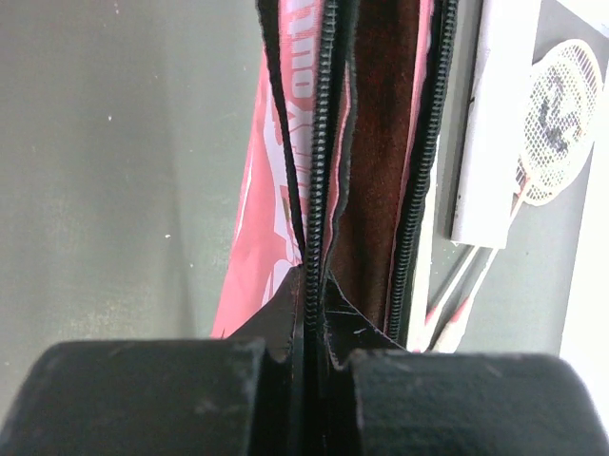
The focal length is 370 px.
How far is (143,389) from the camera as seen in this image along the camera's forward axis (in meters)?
0.032

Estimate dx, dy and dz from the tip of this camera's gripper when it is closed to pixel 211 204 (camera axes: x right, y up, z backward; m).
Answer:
(-0.091, 0.041, -0.194)

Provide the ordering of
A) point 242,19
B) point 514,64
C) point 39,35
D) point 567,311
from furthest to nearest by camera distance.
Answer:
point 567,311 → point 514,64 → point 242,19 → point 39,35

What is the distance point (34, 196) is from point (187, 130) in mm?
128

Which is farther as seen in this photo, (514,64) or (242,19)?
(514,64)

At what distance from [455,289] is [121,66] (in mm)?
472

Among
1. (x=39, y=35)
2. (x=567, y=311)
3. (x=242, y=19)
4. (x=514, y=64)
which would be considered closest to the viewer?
(x=39, y=35)

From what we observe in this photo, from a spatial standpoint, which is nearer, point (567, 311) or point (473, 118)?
point (473, 118)

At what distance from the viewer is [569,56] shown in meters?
0.590

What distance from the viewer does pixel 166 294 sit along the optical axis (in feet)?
1.090

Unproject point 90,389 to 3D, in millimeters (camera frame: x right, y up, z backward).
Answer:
(-19, -14, -32)

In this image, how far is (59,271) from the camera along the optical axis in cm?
29.1

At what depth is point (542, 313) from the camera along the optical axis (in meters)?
0.633

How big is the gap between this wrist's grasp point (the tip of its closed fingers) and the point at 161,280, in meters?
0.225

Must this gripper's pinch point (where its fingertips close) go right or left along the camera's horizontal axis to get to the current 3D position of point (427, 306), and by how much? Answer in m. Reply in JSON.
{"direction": "right", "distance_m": 0.157}

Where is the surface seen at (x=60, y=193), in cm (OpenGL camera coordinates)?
(-19.4, 2.7, -28.6)

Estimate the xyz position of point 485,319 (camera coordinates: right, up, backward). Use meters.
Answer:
(0.266, -0.137, -0.556)

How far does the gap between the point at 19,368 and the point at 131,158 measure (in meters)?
0.185

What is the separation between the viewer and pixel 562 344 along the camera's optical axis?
681mm

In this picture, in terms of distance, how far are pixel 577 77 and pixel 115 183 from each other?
704 mm

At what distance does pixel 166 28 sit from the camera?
0.310m

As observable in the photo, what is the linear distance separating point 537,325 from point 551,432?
72.0 centimetres

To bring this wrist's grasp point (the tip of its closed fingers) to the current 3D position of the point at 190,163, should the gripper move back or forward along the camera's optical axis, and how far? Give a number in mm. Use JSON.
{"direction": "forward", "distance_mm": 182}

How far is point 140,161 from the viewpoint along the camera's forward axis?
0.311 meters

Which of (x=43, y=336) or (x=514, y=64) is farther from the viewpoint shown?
(x=514, y=64)

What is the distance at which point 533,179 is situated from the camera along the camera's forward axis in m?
0.568

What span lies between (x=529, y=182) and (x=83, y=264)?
59.1 centimetres
